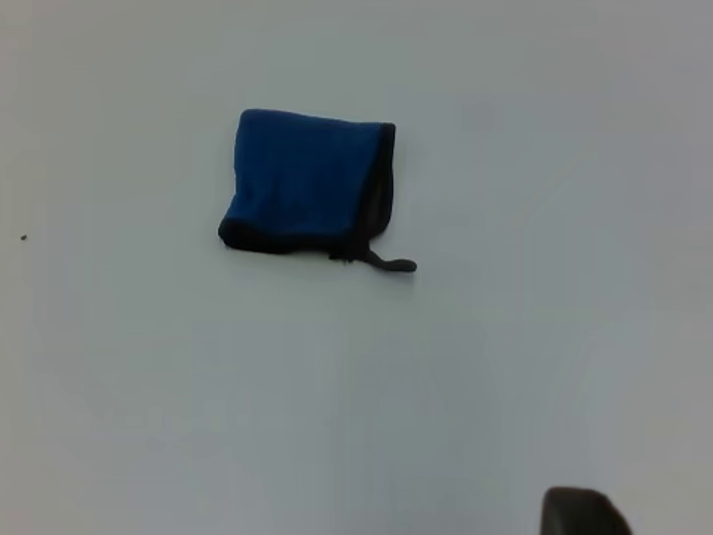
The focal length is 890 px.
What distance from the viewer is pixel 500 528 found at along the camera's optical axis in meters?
0.48

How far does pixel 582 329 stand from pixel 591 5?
0.953 ft

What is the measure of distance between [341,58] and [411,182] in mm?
124

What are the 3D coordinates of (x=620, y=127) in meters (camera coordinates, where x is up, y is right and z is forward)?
(0.097, 0.184, 0.646)

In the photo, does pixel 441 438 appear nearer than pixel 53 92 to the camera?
Yes

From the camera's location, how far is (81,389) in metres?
0.52

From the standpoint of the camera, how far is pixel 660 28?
703 mm

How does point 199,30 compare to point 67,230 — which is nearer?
point 67,230

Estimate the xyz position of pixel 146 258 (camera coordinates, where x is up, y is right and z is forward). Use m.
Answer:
(0.006, -0.134, 0.566)

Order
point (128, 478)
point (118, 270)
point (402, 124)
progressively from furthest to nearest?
point (402, 124) → point (118, 270) → point (128, 478)

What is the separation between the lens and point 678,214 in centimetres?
60.6

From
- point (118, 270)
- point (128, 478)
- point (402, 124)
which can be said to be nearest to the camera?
point (128, 478)

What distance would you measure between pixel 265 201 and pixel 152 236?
0.08 meters

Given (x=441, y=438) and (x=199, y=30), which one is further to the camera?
(x=199, y=30)

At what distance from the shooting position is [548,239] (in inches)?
23.21

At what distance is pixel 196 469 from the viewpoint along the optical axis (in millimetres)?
492

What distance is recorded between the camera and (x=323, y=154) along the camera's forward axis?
1.975 ft

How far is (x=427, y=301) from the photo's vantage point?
560 millimetres

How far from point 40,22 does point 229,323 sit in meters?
0.30

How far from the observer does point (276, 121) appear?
615 mm

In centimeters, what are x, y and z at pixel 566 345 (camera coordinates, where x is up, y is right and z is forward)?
(-4.7, 12.6, 54.7)

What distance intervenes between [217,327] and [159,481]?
0.10 metres

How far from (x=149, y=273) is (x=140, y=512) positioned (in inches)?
6.07
